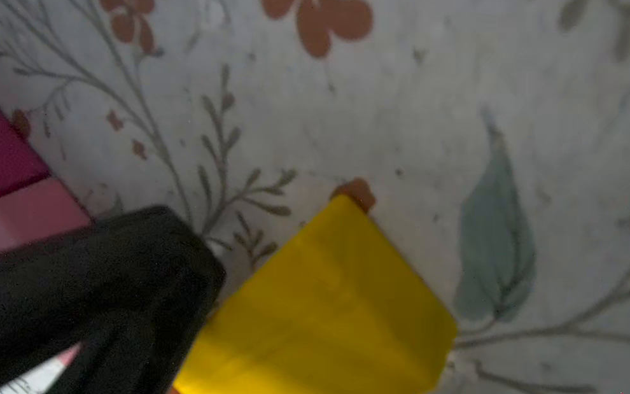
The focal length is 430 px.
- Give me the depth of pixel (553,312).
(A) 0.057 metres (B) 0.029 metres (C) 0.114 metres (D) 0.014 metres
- (A) 0.057 metres
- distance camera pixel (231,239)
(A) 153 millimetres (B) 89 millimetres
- (B) 89 millimetres
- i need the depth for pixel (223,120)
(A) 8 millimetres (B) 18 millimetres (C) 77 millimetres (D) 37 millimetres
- (C) 77 millimetres
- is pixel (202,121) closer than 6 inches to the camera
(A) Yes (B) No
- (A) Yes
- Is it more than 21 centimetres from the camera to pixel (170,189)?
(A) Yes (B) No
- (B) No
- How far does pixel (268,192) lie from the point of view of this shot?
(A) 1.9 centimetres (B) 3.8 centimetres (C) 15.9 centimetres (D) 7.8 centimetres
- (D) 7.8 centimetres
